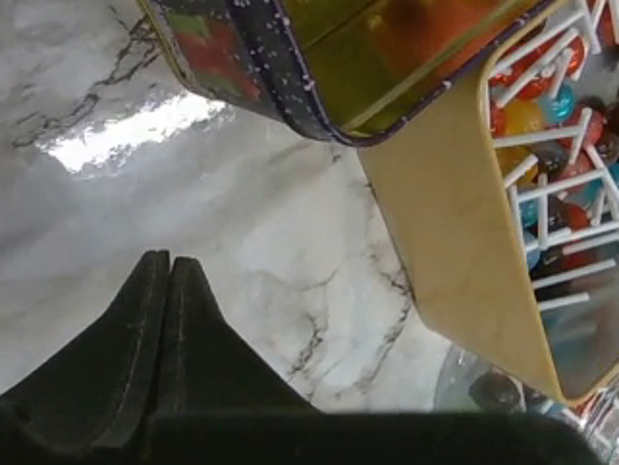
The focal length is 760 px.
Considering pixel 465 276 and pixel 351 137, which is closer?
pixel 351 137

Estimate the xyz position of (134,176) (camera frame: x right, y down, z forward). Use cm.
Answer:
(-4.1, -1.3, 17.4)

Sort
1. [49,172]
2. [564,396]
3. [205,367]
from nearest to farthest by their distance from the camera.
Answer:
1. [205,367]
2. [49,172]
3. [564,396]

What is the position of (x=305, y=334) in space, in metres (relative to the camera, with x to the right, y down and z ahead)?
(-0.002, 0.029, 0.224)

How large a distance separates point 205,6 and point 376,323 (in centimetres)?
13.1

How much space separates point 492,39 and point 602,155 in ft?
0.399

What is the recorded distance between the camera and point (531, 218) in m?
0.246

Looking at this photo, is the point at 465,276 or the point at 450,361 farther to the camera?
the point at 450,361

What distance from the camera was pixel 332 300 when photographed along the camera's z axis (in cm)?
22.5

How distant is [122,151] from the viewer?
0.557 ft

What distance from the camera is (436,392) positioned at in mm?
269

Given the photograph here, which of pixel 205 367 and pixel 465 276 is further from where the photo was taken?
pixel 465 276

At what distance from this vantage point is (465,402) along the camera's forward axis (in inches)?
10.92

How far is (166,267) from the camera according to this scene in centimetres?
13.3

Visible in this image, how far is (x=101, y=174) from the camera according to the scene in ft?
0.552

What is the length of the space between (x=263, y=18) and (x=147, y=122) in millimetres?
58

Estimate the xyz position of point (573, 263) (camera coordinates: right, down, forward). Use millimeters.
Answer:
(86, 10, 262)

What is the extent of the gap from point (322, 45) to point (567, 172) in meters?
0.104

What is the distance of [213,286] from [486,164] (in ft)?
0.246

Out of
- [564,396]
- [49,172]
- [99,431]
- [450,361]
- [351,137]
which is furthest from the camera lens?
[450,361]

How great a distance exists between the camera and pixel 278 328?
0.710 ft

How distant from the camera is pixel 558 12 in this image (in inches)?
8.96

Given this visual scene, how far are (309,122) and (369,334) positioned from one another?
11.7 cm
